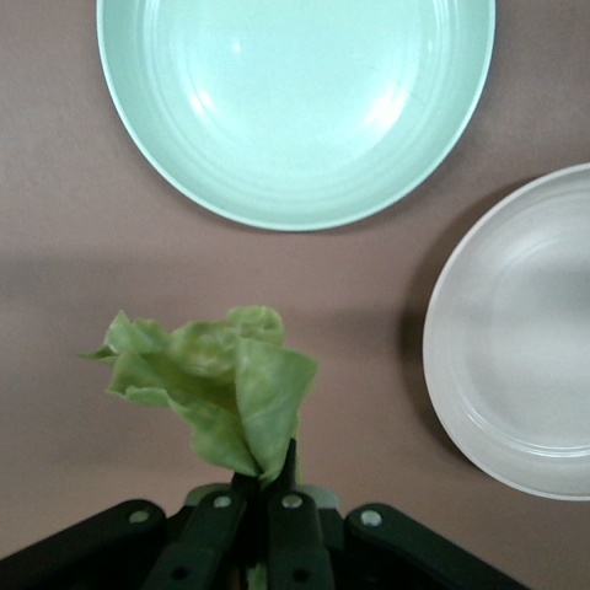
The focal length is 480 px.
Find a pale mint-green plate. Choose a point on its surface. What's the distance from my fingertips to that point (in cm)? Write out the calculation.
Where the fingertips would meet: at (268, 480), depth ≈ 16.4 cm
Pale mint-green plate: at (293, 116), depth ≈ 25.9 cm
Forward = object depth - fingertip depth = 25.9 - 16.4 = 9.5 cm
Right of the fingertips ≈ 0.7 cm
Down from the fingertips ≈ -16.3 cm
Straight-line distance = √(forward² + right² + down²) = √(9.5² + 0.7² + (-16.3)²) = 18.9 cm
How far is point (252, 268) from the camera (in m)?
0.28
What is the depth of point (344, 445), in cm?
30.6
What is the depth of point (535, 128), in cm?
26.4
